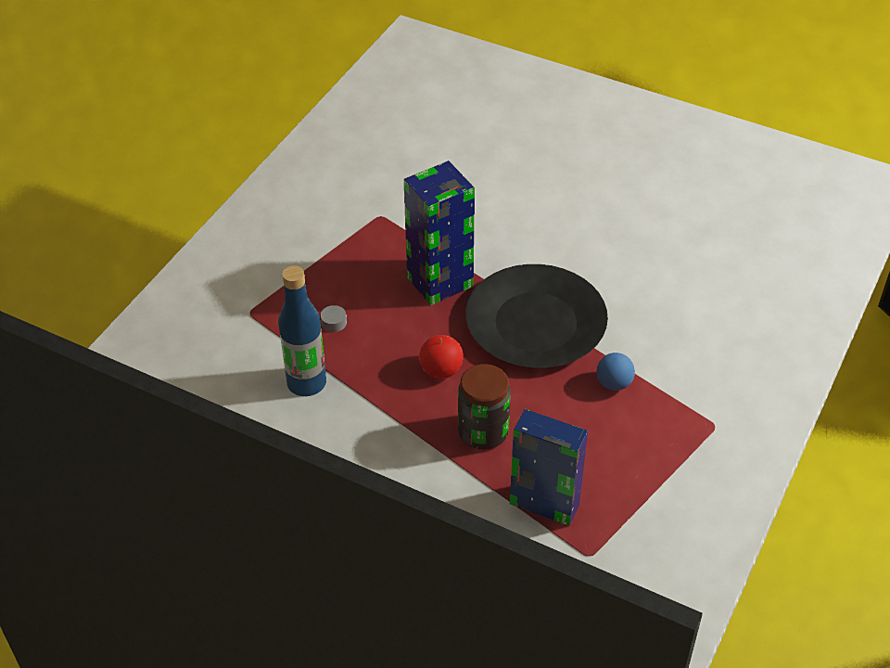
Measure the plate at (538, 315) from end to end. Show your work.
Actual size: about 22.1 cm
Edges: (465, 315), (607, 315)
Apparent size = 607 - 465 = 142 px
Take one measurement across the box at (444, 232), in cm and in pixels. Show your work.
Actual size: about 10.6 cm
Edges: (405, 234), (473, 231)
Apparent size = sqrt((473 - 405)^2 + (234 - 231)^2) = 68 px
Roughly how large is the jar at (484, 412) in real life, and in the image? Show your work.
Actual size: about 12.5 cm
Edges: (484, 364), (484, 448)
Apparent size = 448 - 364 = 84 px
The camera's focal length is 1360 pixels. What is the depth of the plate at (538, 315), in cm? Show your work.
Depth = focal length * actual size / apparent size = 1360 * 22.1 / 142 = 211.7 cm
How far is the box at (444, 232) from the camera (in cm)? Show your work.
Depth = focal length * actual size / apparent size = 1360 * 10.6 / 68 = 212.0 cm
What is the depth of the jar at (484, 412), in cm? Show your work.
Depth = focal length * actual size / apparent size = 1360 * 12.5 / 84 = 202.4 cm
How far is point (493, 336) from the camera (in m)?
2.097
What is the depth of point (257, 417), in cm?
200.7
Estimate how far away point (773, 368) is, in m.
2.065
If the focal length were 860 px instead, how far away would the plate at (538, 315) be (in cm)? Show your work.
Depth = focal length * actual size / apparent size = 860 * 22.1 / 142 = 133.8 cm
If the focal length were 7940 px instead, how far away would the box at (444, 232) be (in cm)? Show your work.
Depth = focal length * actual size / apparent size = 7940 * 10.6 / 68 = 1237.7 cm
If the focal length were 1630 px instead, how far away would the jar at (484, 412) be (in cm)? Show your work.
Depth = focal length * actual size / apparent size = 1630 * 12.5 / 84 = 242.6 cm
